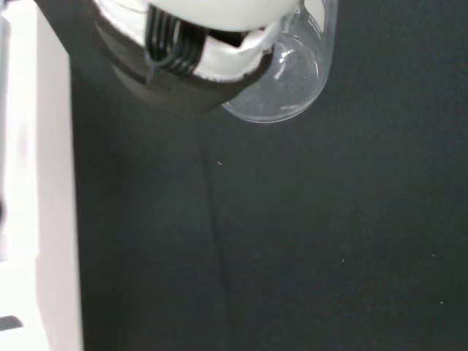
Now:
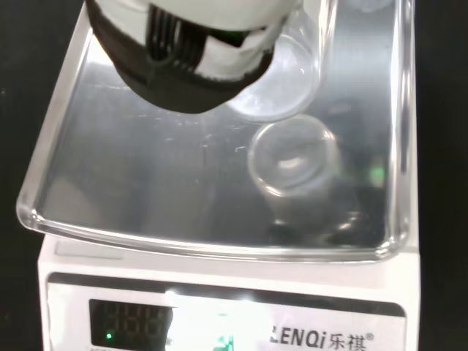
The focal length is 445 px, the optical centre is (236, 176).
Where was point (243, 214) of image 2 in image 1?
out of view
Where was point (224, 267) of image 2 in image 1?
out of view
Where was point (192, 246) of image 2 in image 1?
out of view
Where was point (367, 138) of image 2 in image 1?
out of view
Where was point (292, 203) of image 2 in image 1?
out of view
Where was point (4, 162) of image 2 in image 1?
out of view
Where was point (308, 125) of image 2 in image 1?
out of view
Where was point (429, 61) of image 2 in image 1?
[82, 71]
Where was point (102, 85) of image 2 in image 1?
out of view
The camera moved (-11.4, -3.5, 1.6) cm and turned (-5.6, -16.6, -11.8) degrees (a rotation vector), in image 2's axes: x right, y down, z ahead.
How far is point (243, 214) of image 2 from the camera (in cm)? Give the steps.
In image 1: out of view, so can't triangulate
Depth ≈ 21.3 cm
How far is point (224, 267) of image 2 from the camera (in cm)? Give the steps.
In image 1: out of view, so can't triangulate
Depth ≈ 21.6 cm
